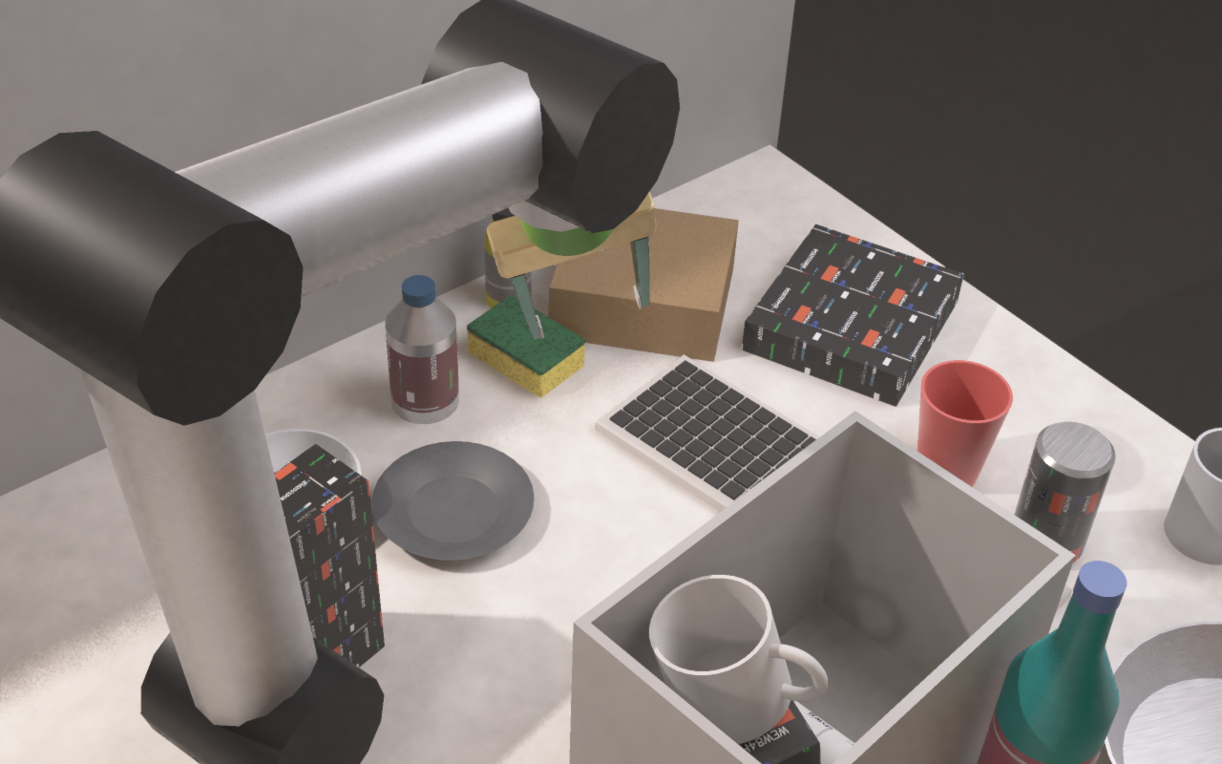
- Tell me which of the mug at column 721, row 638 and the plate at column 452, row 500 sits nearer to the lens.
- the mug
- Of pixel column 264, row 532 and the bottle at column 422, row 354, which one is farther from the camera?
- the bottle at column 422, row 354
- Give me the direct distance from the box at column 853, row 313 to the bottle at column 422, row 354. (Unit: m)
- ~0.43m
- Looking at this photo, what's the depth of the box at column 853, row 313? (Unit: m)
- ~1.62m
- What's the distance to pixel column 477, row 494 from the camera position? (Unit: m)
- ~1.48m
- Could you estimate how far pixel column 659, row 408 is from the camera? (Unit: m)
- ~1.55m
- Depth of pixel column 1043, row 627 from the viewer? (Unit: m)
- ~1.20m
